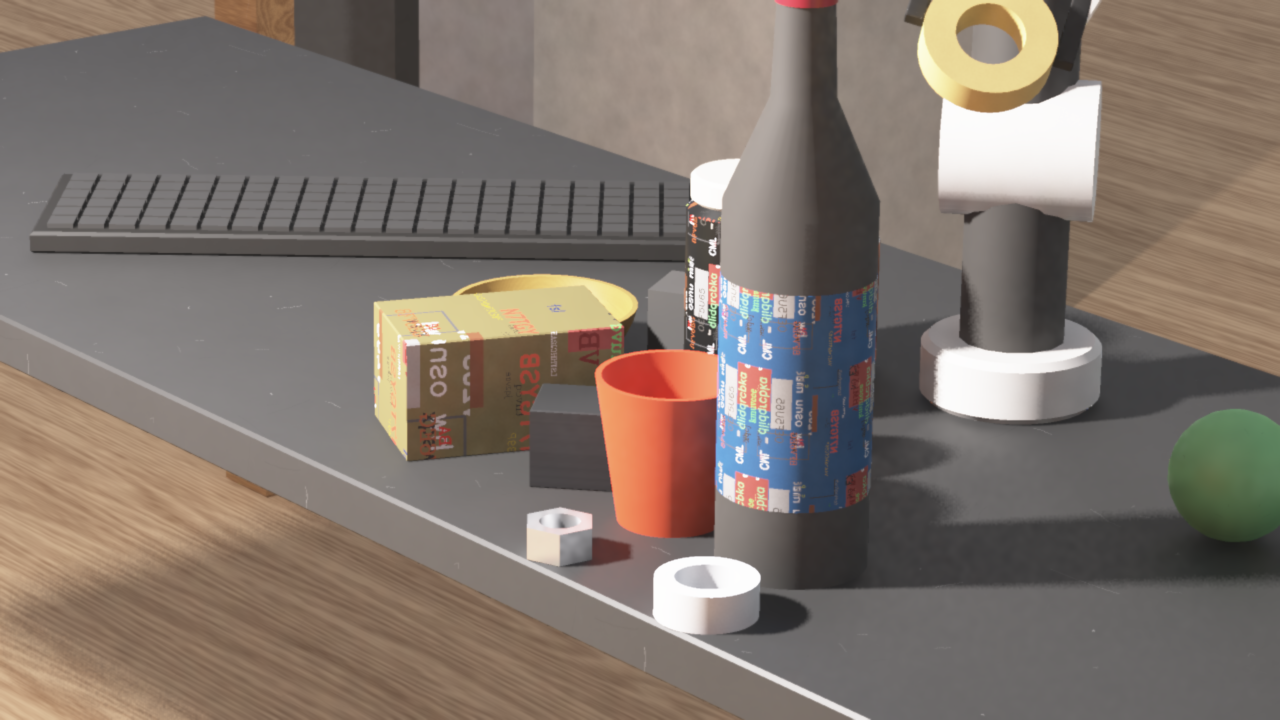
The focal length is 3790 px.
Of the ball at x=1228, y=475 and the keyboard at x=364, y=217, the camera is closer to the ball.
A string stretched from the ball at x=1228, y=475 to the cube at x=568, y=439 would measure 0.3 meters.
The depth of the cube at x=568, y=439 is 2.0 meters.
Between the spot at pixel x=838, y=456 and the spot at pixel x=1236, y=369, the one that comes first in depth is the spot at pixel x=838, y=456.
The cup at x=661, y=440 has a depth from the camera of 1.9 meters.
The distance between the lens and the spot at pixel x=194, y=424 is 2.1 meters.
